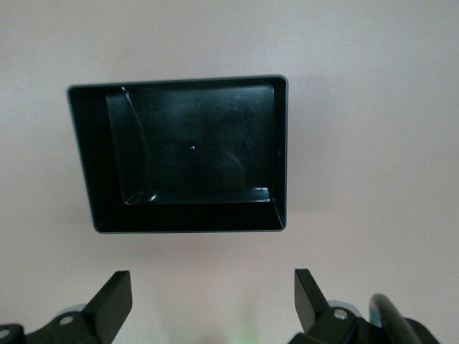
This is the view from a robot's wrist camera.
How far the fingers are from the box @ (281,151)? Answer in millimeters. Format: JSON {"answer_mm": 313}
